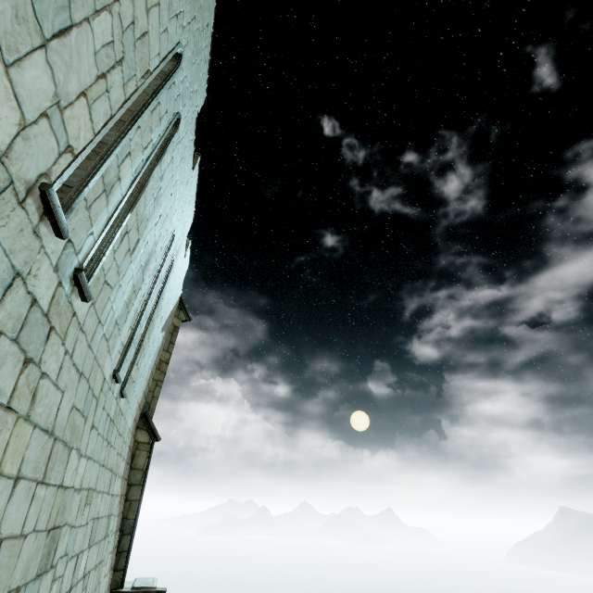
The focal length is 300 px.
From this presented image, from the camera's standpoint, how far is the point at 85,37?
83.7 inches

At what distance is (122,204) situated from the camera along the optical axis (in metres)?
3.52

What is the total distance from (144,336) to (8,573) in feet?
15.8

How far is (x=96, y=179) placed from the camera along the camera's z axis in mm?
2760

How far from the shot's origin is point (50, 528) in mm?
2904

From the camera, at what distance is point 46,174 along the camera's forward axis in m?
2.08

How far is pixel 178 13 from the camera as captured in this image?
3.79 metres

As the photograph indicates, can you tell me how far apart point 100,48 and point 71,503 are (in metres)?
4.70

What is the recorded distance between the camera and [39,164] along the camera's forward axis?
199 cm

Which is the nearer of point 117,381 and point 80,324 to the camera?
point 80,324

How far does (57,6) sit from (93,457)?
16.2 ft

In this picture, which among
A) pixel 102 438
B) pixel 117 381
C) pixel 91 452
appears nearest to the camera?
pixel 91 452

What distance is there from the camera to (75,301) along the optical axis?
292 centimetres

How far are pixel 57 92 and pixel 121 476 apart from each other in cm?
805

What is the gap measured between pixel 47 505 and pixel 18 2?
3808 mm

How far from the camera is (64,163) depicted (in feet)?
7.34

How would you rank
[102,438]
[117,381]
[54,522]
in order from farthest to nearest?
[117,381]
[102,438]
[54,522]

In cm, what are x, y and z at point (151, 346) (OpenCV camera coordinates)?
(-388, 133, 793)

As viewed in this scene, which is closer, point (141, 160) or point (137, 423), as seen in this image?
point (141, 160)

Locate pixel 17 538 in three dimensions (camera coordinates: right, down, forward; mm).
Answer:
(-2127, 1845, 2258)

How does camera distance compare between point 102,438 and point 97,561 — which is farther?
point 97,561

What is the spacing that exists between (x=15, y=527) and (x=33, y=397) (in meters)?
0.96

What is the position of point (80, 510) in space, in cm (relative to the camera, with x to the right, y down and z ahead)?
(-282, 279, 387)
